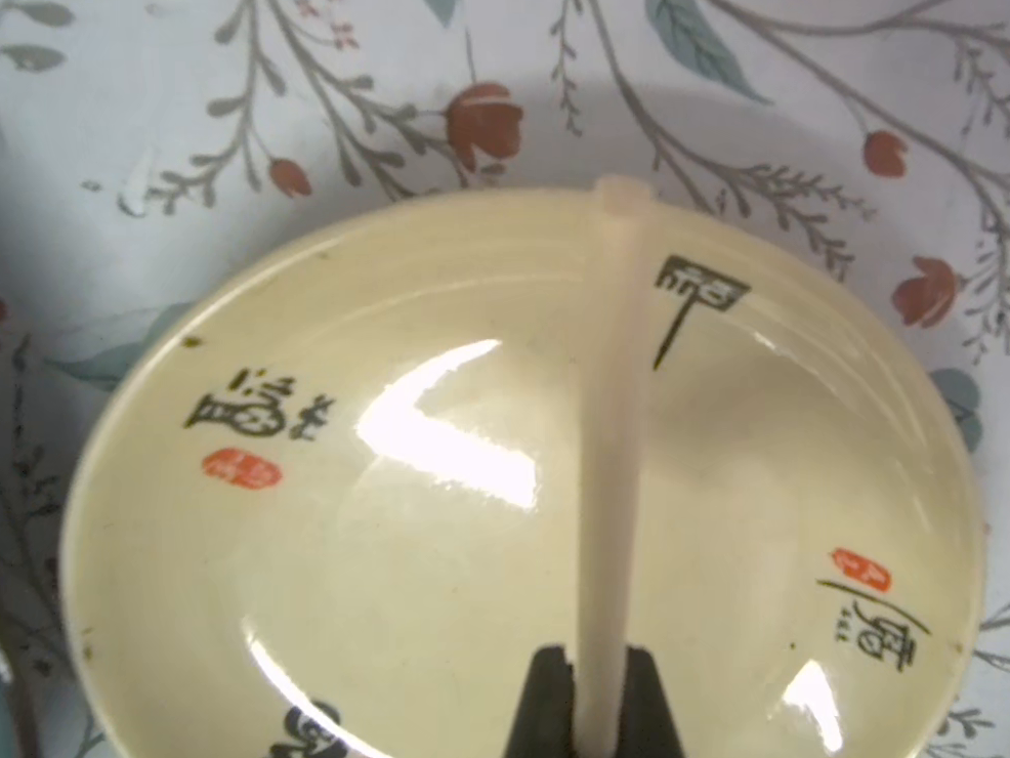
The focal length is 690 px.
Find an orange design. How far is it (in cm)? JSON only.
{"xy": [228, 465], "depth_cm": 11.0}
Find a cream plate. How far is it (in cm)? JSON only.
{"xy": [318, 538], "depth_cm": 12.2}
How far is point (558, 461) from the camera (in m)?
0.121
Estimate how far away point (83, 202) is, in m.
0.105
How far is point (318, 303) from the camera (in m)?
0.099
